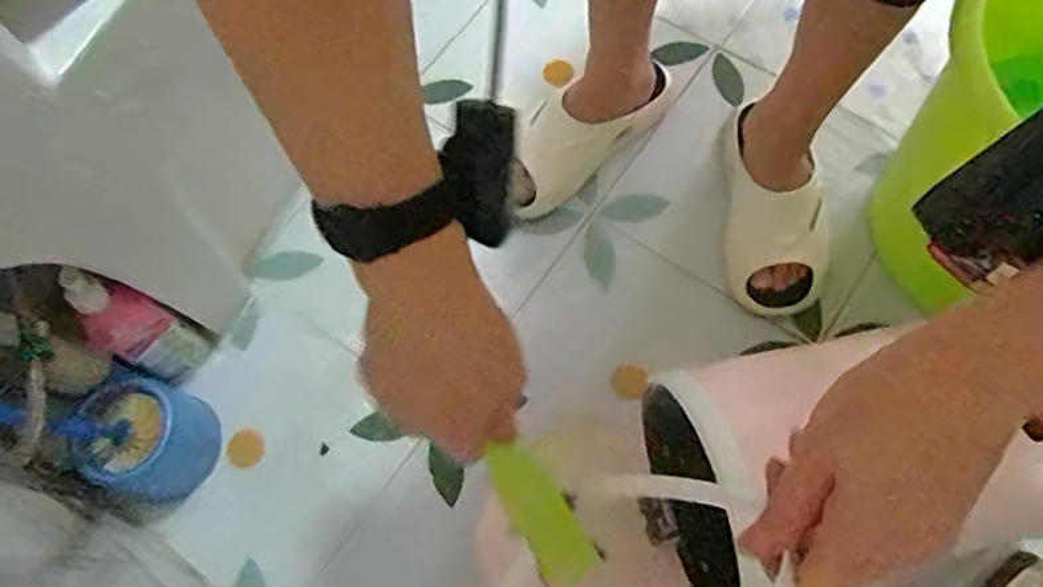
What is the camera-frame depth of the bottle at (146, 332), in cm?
75.0
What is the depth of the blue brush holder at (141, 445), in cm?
74.8
